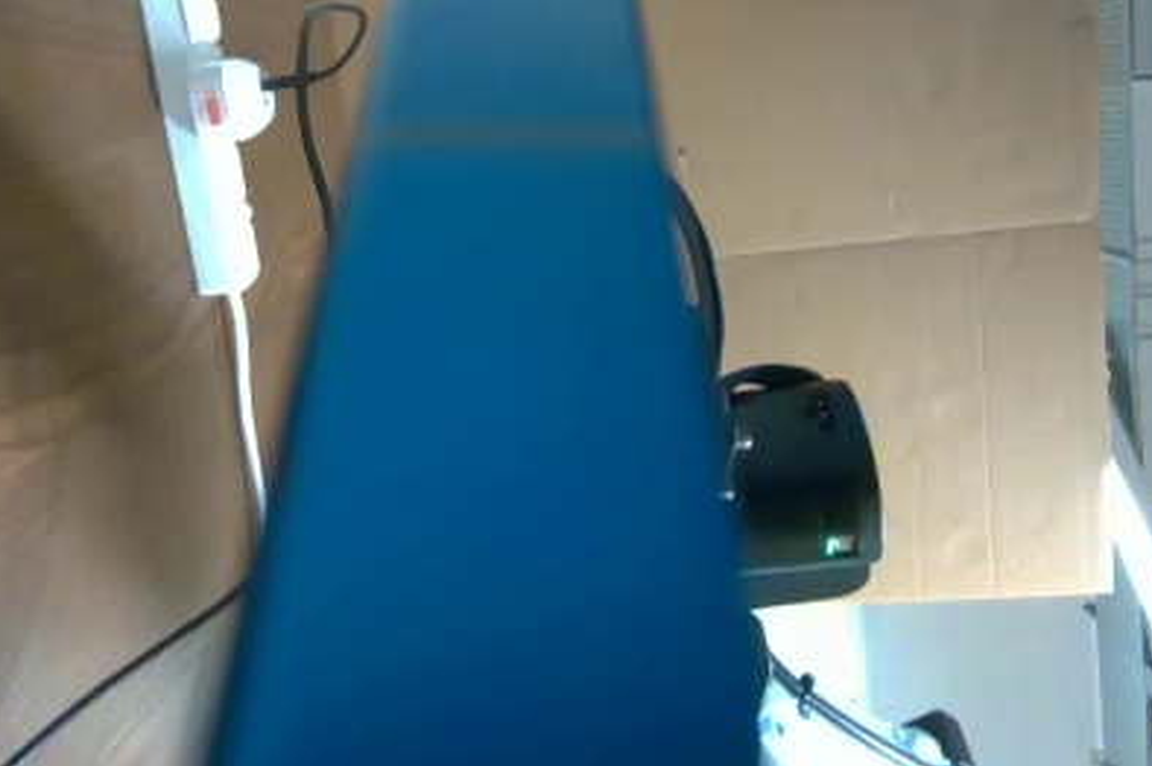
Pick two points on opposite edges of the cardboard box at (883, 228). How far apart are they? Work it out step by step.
True size ≈ 36.9 cm
Endpoints: (720, 254), (1096, 195)
Size in pixels = √((1096 − 720)² + (254 − 195)²) = 381 px
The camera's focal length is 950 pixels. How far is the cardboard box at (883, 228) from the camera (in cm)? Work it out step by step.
Depth = focal length × true size / size in pixels = 950 × 36.9 / 381 = 92.0 cm
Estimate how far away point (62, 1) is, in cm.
49.6
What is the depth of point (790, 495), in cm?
28.0
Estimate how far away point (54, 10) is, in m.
0.49
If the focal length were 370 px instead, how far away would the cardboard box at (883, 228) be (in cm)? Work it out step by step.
Depth = focal length × true size / size in pixels = 370 × 36.9 / 381 = 35.8 cm
